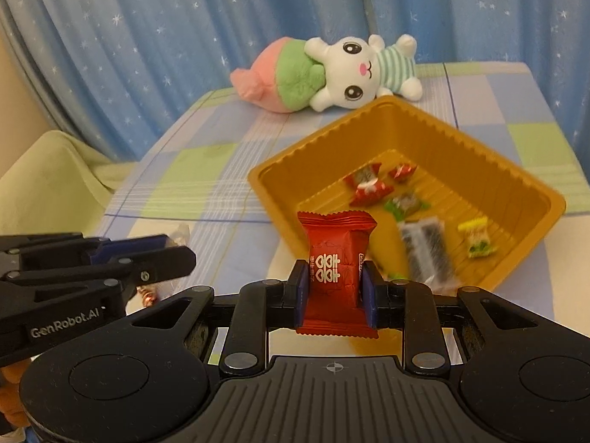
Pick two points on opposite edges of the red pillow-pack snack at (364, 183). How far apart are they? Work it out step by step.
Actual size ≈ 4.3 cm
Edges: (358, 170), (375, 203)
Apparent size = √((375 − 358)² + (203 − 170)²) = 37 px
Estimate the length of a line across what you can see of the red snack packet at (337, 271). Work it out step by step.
Actual size ≈ 5.4 cm
Edges: (336, 335), (338, 212)
Apparent size = √((338 − 336)² + (335 − 212)²) = 123 px
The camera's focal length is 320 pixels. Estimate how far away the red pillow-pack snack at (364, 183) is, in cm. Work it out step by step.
Distance = focal length × actual size ÷ apparent size = 320 × 4.3 ÷ 37 = 37.2 cm
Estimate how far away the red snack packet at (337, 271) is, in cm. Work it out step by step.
Distance = focal length × actual size ÷ apparent size = 320 × 5.4 ÷ 123 = 14.0 cm
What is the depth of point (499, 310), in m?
0.08
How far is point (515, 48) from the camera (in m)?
0.55
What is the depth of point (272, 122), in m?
0.58
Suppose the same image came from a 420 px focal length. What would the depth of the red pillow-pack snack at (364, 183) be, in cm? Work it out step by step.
Distance = focal length × actual size ÷ apparent size = 420 × 4.3 ÷ 37 = 48.8 cm
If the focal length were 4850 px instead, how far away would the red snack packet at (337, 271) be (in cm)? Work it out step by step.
Distance = focal length × actual size ÷ apparent size = 4850 × 5.4 ÷ 123 = 212.9 cm
